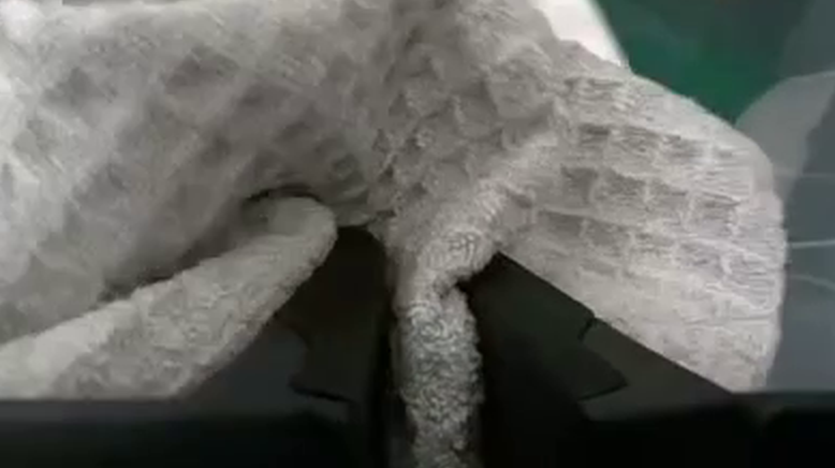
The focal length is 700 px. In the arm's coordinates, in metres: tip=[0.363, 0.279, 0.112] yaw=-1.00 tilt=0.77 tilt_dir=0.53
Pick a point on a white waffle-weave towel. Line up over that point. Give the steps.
White waffle-weave towel: at (359, 119)
Where the gripper would land: (407, 265)
Gap right in the image ≈ -0.009 m
Gap up in the image ≈ 0.014 m
Image right, in the arm's axes = (cos(yaw), sin(yaw)) = (cos(-1.00), sin(-1.00)) = (0.540, -0.841)
Image up, in the arm's axes = (-sin(yaw), cos(yaw)) = (0.841, 0.540)
Move = gap right × image right + gap up × image up = -0.009 × (0.540, -0.841) + 0.014 × (0.841, 0.540) = (0.007, 0.015) m
Target = tip + move = (0.363, 0.279) + (0.007, 0.015) = (0.370, 0.294) m
Length of the move = √(0.007² + 0.015²) = 0.017 m
Lined up already (within 0.02 m)? 0.017 < 0.02, so yes
